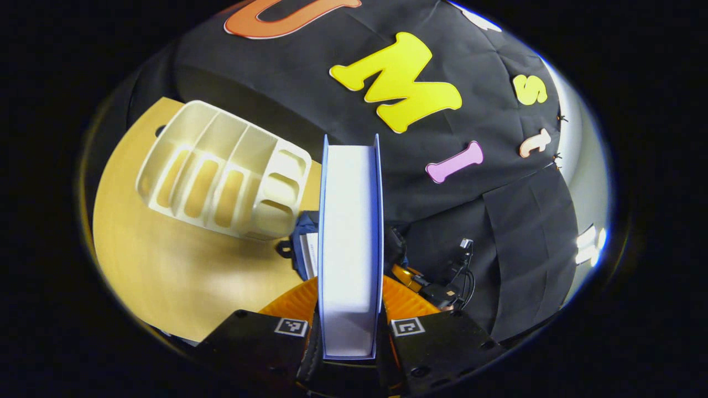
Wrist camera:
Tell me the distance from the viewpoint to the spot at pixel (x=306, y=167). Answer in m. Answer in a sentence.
The spot at pixel (x=306, y=167) sits about 0.402 m away.
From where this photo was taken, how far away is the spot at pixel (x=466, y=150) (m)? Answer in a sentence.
The spot at pixel (x=466, y=150) sits about 0.581 m away.
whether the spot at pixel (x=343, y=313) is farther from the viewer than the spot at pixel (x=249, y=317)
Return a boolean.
True
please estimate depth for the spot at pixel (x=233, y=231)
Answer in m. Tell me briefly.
Approximately 0.367 m.
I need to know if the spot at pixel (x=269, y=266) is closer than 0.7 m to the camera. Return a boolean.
True
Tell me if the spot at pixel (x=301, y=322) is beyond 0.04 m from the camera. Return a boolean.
True
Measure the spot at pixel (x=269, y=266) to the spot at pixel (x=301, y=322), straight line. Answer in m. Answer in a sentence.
The distance is about 0.420 m.
